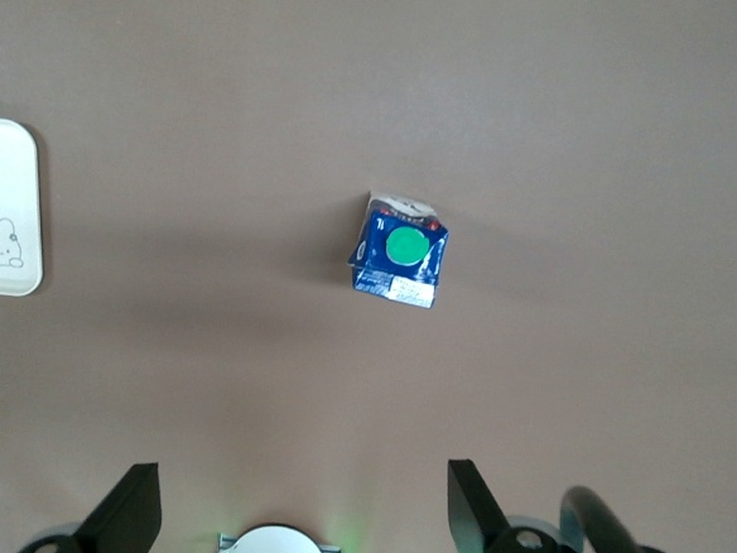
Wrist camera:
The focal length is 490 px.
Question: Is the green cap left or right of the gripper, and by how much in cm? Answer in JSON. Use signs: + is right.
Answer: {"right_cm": 7.3}

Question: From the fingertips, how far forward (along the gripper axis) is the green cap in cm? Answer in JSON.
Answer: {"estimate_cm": 26.2}

